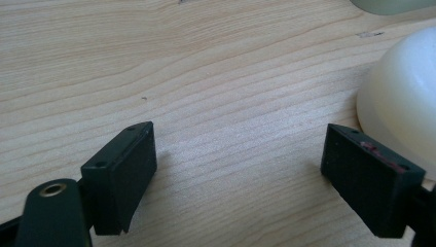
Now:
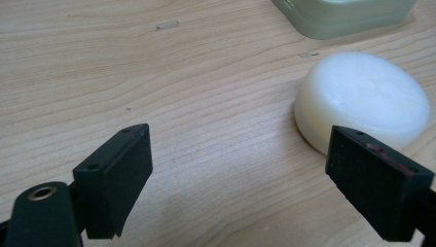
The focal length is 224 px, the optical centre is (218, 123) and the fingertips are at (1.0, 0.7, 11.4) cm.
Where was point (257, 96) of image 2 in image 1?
[305, 86]
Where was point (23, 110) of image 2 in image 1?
[21, 96]
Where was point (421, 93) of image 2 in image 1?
out of view
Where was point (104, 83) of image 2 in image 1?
[116, 66]
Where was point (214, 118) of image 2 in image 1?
[251, 113]
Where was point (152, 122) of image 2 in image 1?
[173, 116]
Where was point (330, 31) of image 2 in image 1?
[397, 4]
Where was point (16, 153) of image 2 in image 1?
[11, 149]
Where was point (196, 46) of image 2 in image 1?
[227, 23]
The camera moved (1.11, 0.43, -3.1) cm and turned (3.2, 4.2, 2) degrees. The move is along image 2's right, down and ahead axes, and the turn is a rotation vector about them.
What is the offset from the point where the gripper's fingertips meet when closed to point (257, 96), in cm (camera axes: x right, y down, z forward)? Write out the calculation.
In image 1: (305, 86)
Lens distortion: small
Without the rotation = (305, 86) rotated by (-3.2, -4.2, -2) degrees = (285, 97)
Disparity in x = 285 - 257 = 28 px
Pixels from centre = 285 - 218 = 67 px
Depth = (focal length * move right - pixels from centre * move ahead) / disparity = (224 * 1.11 - 67 * (-3.1)) / 28 = (248.64 - (-207.7)) / 28 = 456.34 / 28 = 16.3 cm
Right of the camera = (x - centre x) * depth / focal length = (257 - 218) * 16.3 / 224 = 2.8 cm
Down from the camera = (y - centre y) * depth / focal length = (96 - 123) * 16.3 / 224 = -2.0 cm
Offset = (right, down, depth) - fingertips = (2.8, -2.0, 16.3) - (1.0, 0.7, 11.4) = (1.8, -2.7, 4.9) cm
If I closed now, would that point be between the fingertips? no
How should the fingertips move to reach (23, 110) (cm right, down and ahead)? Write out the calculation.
In image 1: (21, 96)
Lens distortion: small
Without the rotation = (21, 96) rotated by (-3.2, -4.2, -2) degrees = (-10, 115)
Disparity in x = -10 - 23 = -33 px
Pixels from centre = -10 - 218 = -228 px
Depth = (focal length * move right - pixels from centre * move ahead) / disparity = (224 * 1.11 - (-228) * (-3.1)) / (-33) = (248.64 - 706.8) / (-33) = -458.16 / (-33) = 13.9 cm
Right of the camera = (x - centre x) * depth / focal length = (23 - 218) * 13.9 / 224 = -12.1 cm
Down from the camera = (y - centre y) * depth / focal length = (110 - 123) * 13.9 / 224 = -0.8 cm
Offset = (right, down, depth) - fingertips = (-12.1, -0.8, 13.9) - (1.0, 0.7, 11.4) = (-13.1, -1.5, 2.5) cm
If I closed now, would that point be between the fingertips? no
